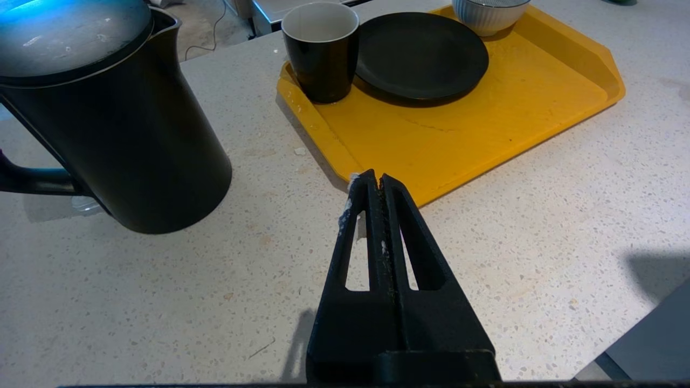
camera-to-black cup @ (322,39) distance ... 45.1 cm
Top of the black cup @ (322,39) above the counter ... 9.7 cm
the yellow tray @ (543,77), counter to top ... 3.0 cm
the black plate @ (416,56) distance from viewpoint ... 50.9 cm
